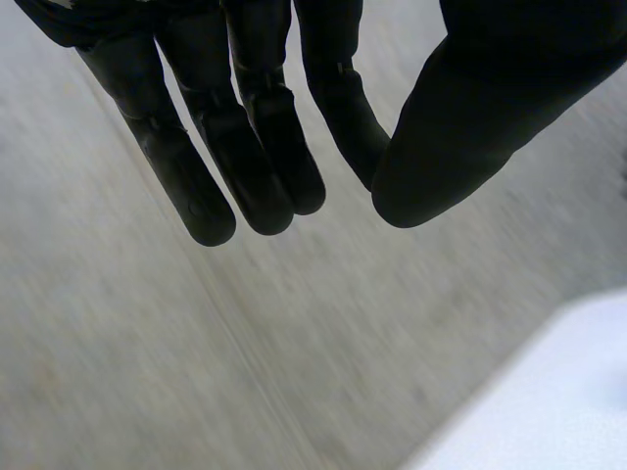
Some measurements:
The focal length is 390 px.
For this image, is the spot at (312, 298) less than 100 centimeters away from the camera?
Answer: yes
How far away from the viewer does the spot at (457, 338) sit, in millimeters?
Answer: about 731 millimeters
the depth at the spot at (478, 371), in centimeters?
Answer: about 72.1 centimeters
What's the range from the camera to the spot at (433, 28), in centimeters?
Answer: about 104.2 centimeters
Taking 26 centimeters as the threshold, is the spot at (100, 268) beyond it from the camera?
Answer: yes
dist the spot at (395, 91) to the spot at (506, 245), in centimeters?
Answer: about 43.8 centimeters
